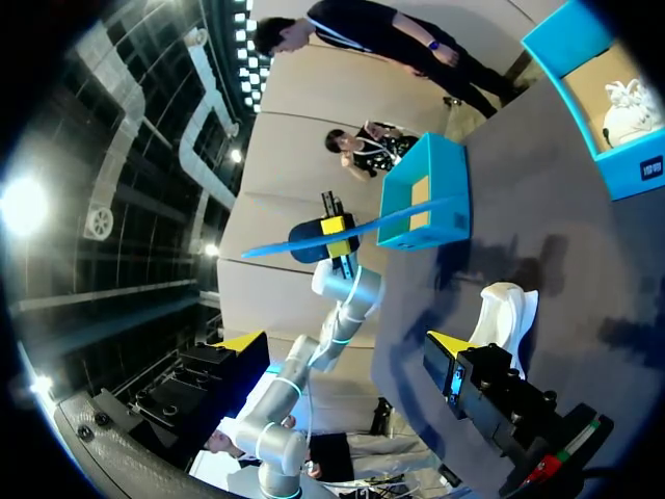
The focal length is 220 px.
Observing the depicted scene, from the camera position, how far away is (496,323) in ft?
1.111

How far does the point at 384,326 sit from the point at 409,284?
0.278 metres

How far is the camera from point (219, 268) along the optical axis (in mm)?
1612

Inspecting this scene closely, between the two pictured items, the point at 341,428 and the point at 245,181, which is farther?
the point at 341,428

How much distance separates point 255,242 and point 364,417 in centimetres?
229.8

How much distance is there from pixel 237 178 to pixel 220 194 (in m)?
0.656

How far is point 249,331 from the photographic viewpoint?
188.1 cm

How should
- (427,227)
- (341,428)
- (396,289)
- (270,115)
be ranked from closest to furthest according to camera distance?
(427,227), (396,289), (270,115), (341,428)

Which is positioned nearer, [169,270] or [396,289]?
[396,289]

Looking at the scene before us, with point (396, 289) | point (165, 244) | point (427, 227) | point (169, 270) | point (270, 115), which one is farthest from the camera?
point (169, 270)

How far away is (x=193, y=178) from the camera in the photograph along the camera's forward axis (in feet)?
13.957

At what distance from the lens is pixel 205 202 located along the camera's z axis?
490.8cm

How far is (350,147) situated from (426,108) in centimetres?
107.7

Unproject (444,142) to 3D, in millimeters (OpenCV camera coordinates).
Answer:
(286, -334, 541)

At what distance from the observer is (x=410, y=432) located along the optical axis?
155.1cm

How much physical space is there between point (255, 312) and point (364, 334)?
3.412 ft

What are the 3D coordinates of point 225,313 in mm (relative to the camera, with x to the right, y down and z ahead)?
(-1140, 542, 1781)

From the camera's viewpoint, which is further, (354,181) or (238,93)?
(238,93)

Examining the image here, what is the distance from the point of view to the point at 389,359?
0.868 meters

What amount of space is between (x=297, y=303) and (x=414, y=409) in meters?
1.407

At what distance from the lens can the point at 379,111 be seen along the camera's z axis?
1.765 m

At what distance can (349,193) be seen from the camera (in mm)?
1973

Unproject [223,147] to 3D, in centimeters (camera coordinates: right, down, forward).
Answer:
(-344.3, -302.9, 485.3)
